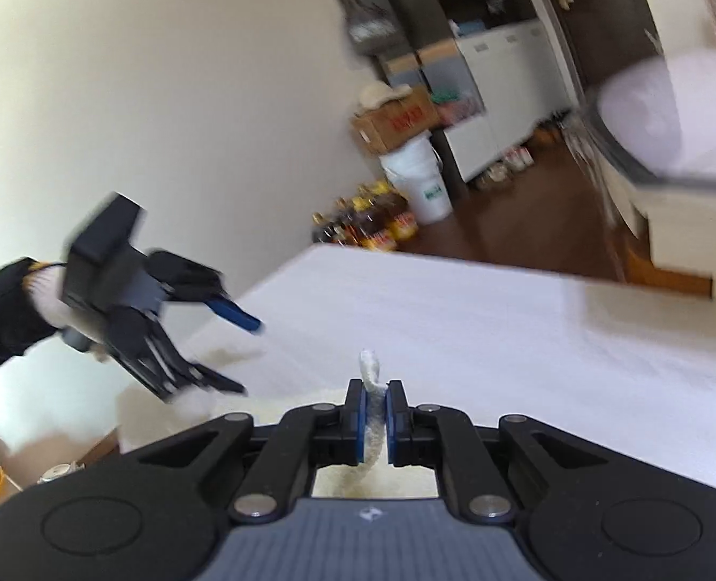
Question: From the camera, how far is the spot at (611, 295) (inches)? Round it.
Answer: Maybe 9 inches.

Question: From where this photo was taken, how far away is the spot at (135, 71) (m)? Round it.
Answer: It's 1.41 meters away.

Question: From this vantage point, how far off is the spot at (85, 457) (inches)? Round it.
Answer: Roughly 61 inches.

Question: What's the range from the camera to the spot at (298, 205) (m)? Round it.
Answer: 1.99 meters, roughly.

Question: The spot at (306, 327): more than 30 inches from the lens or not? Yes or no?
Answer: No

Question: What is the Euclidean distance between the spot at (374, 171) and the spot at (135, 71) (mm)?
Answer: Roughly 1393 millimeters.

